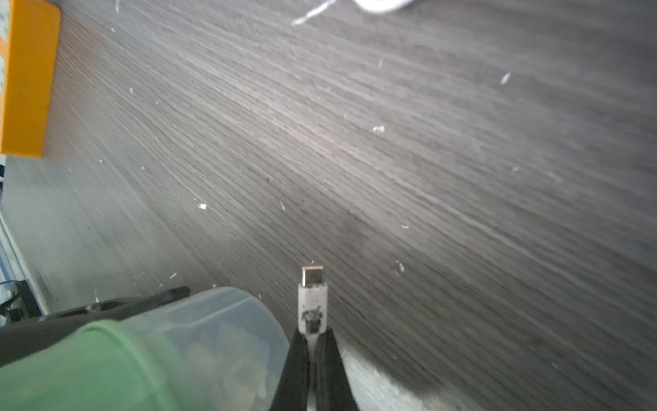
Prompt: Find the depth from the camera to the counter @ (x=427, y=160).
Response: Depth: 8.7cm.

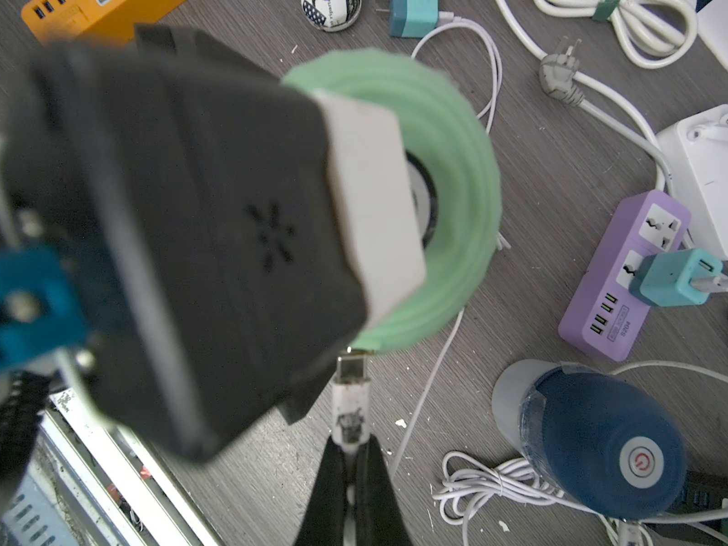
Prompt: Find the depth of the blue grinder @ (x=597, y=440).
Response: Depth: 19.9cm.

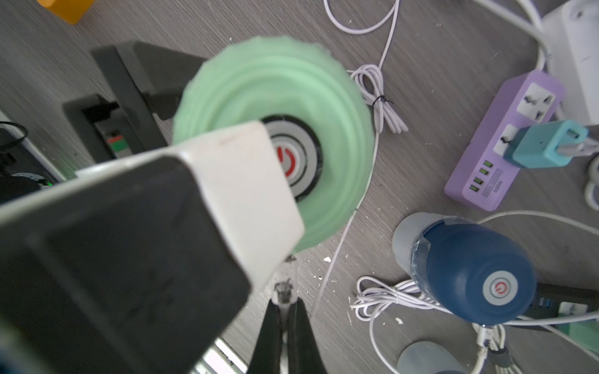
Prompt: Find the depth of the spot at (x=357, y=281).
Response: Depth: 29.7cm.

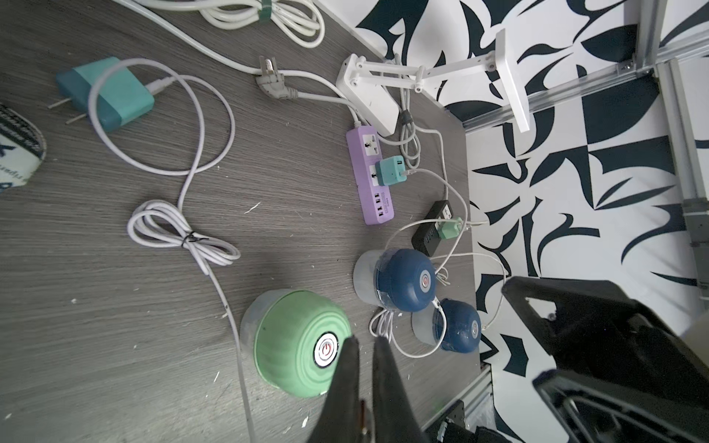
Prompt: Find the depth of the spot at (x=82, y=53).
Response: Depth: 21.2cm.

